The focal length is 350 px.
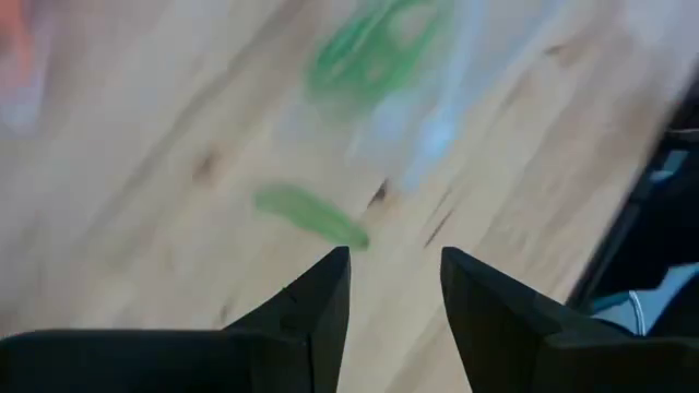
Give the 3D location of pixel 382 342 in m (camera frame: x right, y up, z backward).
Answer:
(0.021, -0.100, -0.249)

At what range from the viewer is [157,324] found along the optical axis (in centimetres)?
21.4

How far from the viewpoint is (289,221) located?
0.766ft

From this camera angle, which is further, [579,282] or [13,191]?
[579,282]

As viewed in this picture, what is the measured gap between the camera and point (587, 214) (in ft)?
0.960

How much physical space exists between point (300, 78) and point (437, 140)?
0.350 ft

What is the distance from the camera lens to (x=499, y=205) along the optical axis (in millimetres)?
272

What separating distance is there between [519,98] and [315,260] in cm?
20.1

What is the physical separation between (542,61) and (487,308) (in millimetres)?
280

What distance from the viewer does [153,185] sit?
214 millimetres

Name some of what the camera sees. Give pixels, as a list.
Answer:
- loose green band (311,214)

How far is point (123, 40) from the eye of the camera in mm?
210

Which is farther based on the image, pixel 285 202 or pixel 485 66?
pixel 485 66

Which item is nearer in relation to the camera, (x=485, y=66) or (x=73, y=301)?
(x=73, y=301)

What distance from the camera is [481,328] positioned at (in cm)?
7.3

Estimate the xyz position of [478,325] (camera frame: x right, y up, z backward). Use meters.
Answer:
(0.027, -0.027, -0.075)

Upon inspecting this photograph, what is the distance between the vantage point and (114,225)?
0.684ft

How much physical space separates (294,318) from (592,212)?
1.030ft
